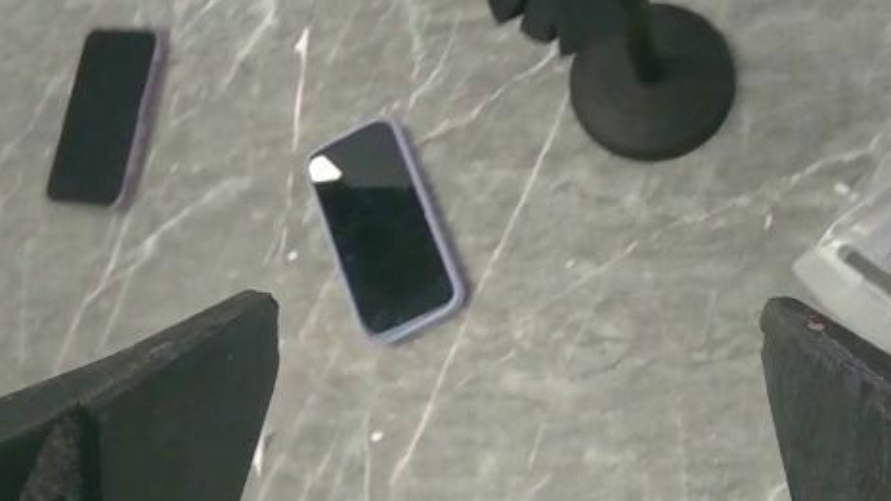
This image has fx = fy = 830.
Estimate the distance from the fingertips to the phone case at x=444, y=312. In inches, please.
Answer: About 16.0 in
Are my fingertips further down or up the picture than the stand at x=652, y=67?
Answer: Down
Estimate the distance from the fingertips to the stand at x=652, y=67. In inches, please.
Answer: About 15.6 in
